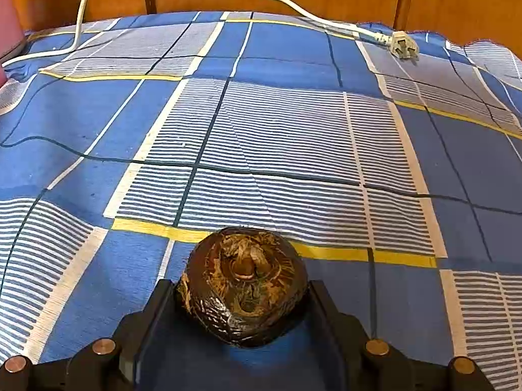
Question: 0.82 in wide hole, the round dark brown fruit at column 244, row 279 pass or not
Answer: Nope.

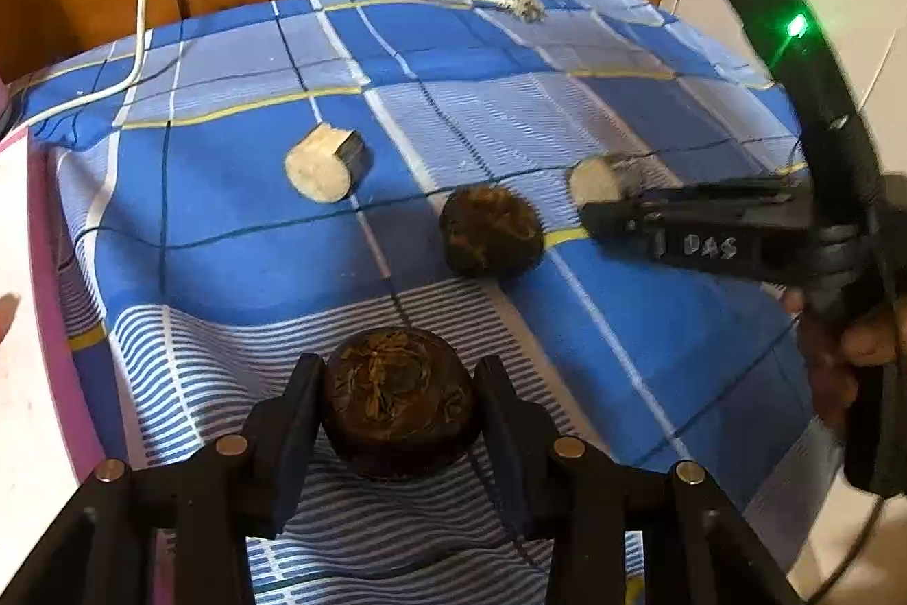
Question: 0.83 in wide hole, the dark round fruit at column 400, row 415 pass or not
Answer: Nope.

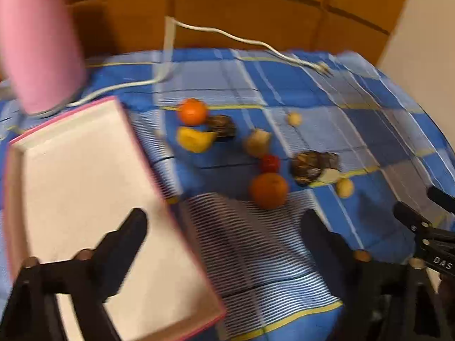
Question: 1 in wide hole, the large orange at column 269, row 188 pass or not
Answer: Nope.

